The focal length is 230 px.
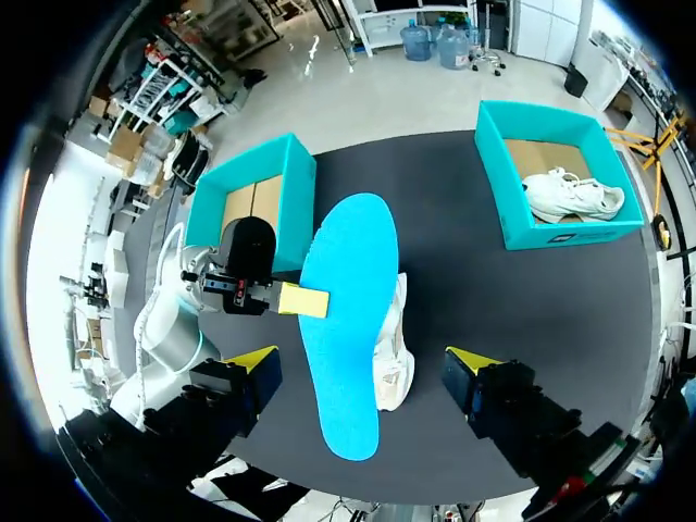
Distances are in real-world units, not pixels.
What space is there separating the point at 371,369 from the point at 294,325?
15.22 inches

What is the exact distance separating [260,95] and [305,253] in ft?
9.699

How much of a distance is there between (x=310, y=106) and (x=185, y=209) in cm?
153.8

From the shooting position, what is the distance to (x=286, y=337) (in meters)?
0.515

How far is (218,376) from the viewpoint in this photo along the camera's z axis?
2.50 inches

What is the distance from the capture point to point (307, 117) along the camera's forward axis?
67.87 inches

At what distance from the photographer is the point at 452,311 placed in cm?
42.2

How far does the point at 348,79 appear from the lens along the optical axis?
5.560ft

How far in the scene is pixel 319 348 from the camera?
18.6 cm

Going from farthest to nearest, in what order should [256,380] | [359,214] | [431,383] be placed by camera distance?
[431,383]
[359,214]
[256,380]

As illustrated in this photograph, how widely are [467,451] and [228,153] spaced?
2902 millimetres

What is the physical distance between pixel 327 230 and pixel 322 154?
470mm

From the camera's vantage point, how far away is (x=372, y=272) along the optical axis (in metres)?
0.182

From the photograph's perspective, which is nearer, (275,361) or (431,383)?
(275,361)

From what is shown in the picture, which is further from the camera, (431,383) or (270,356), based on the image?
(431,383)

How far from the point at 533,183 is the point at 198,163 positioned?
5.542ft

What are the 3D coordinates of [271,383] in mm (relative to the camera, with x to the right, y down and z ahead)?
(-43, 54, 91)

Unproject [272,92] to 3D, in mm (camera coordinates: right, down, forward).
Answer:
(-1102, -2125, 2010)

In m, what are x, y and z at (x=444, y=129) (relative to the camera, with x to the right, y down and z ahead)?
(0.580, -0.990, 1.351)

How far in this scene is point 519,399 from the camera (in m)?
0.052

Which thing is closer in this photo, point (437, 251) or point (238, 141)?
point (437, 251)

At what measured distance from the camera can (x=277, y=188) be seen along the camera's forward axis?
59.1 centimetres

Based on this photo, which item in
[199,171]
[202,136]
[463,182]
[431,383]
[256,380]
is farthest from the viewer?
[202,136]
